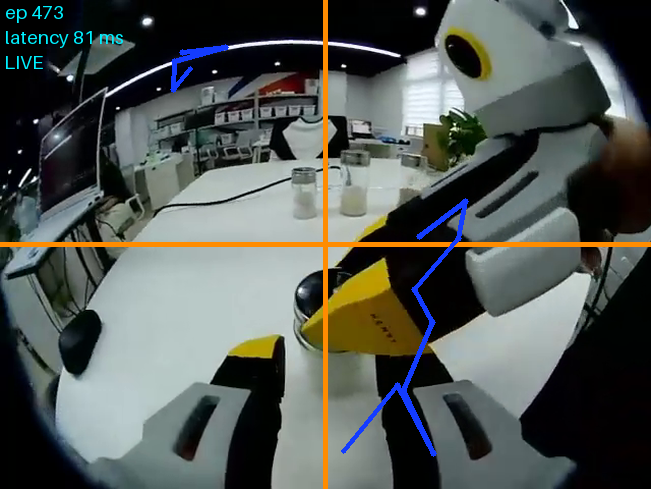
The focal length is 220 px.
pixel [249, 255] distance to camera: 28.7 cm
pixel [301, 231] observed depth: 35.2 cm
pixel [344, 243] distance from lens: 31.9 cm
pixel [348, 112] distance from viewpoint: 457.7 cm
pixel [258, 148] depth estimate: 281.5 cm
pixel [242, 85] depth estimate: 375.1 cm
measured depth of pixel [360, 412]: 11.6 cm
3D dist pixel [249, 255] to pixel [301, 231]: 9.9 cm
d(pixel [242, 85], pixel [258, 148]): 274.5 cm
